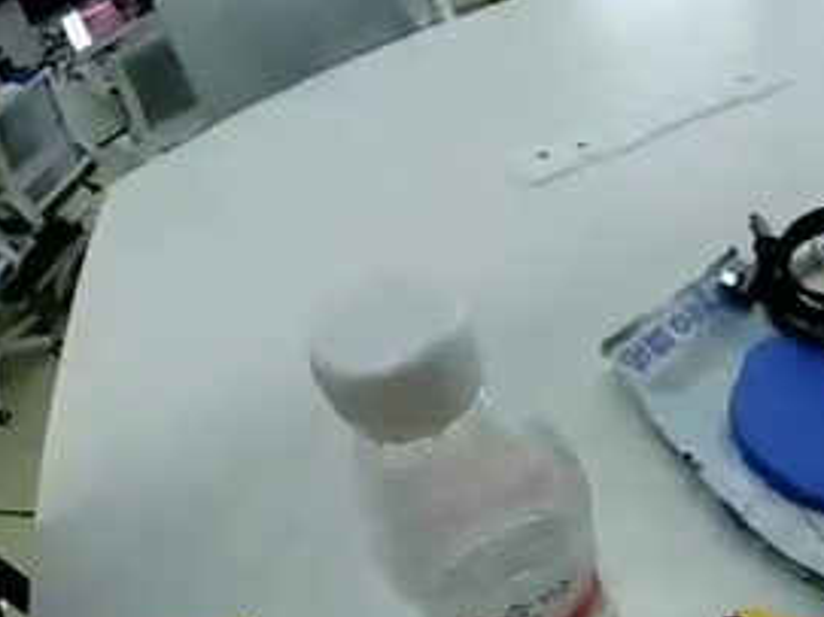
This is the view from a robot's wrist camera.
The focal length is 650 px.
Prompt: If a robot that mixes up left and right were told to grab the one on the left in this view, which of the blue disc or the smooth white plastic cap at [396, 366] would it grab?
1) the smooth white plastic cap 2) the blue disc
Response: 2) the blue disc

Prompt: Which way should I push the smooth white plastic cap at [396, 366] to get it closer to the blue disc: left or right, from the camera's view?
1) right 2) left
Response: 1) right

Prompt: Discarding the one that sits higher in the picture, which of the smooth white plastic cap at [396, 366] or the bottle at [478, 503] is kept?
1) the bottle 2) the smooth white plastic cap
Response: 1) the bottle

Prompt: If rows were numbered upward starting from the bottom edge, which of the bottle at [478, 503] or the smooth white plastic cap at [396, 366] would be in a lower-numbered row?
1) the bottle 2) the smooth white plastic cap
Response: 1) the bottle

Prompt: In a largest-first ranking, would it be wrong to place the smooth white plastic cap at [396, 366] ahead of the blue disc?
1) no 2) yes
Response: 2) yes

Prompt: Which one would leave less free room on a small plate if set down on it, the smooth white plastic cap at [396, 366] or the blue disc?
1) the blue disc 2) the smooth white plastic cap
Response: 1) the blue disc

